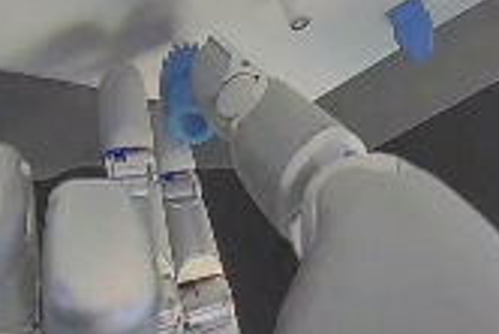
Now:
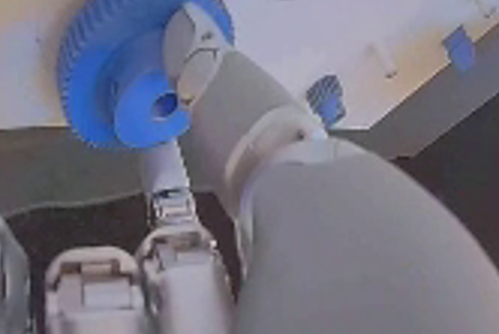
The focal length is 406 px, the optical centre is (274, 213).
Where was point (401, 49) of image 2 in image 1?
out of view
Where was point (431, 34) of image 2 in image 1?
out of view
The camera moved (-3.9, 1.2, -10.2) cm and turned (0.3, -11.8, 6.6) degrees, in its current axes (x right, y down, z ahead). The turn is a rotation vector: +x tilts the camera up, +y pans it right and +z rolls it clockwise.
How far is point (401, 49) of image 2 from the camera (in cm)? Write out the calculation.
Match in image 1: out of view, so can't triangulate
Estimated depth ≈ 26.3 cm
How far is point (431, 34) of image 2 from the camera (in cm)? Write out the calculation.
Match in image 1: out of view, so can't triangulate
Estimated depth ≈ 26.5 cm
